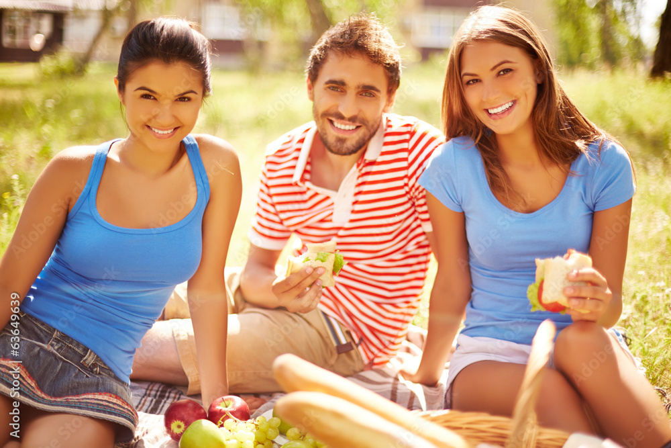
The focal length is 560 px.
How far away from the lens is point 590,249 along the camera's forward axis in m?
2.60

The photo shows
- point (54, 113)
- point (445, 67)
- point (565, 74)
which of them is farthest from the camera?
point (565, 74)

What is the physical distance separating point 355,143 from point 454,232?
0.81 metres

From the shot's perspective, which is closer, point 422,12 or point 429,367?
point 429,367

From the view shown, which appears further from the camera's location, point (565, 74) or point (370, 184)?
point (565, 74)

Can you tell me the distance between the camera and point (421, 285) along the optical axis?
3398 mm

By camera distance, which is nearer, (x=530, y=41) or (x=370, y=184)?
(x=530, y=41)

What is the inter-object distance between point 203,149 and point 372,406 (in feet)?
5.34

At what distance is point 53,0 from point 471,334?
21658mm

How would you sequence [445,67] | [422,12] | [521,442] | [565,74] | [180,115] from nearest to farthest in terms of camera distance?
[521,442] < [180,115] < [445,67] < [565,74] < [422,12]

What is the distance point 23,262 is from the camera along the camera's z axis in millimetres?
2367

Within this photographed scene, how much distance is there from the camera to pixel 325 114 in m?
3.22

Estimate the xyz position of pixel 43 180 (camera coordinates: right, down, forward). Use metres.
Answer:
(-1.24, -0.19, 2.37)

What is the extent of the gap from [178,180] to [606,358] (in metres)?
1.99

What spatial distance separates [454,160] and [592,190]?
0.65 metres

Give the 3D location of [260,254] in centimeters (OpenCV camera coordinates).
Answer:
(-47, 19, 346)

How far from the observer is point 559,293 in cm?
214

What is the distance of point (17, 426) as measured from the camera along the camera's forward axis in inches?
85.7

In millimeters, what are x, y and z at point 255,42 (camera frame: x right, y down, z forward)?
(-3319, -7561, 23234)

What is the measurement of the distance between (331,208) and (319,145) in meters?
0.45

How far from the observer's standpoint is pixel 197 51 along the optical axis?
8.29 feet

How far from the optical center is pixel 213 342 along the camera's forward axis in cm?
279

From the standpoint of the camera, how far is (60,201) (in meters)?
2.39
